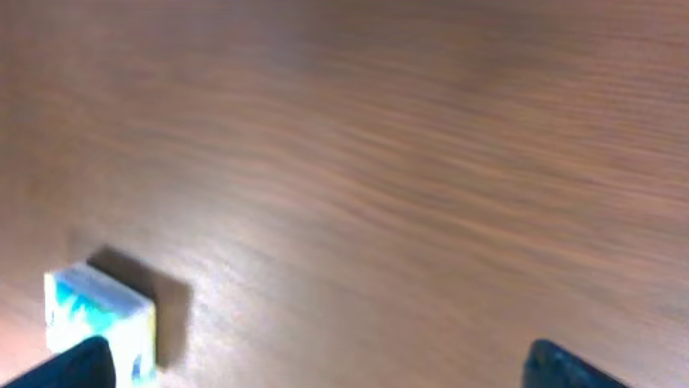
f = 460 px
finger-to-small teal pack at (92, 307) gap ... 206 mm
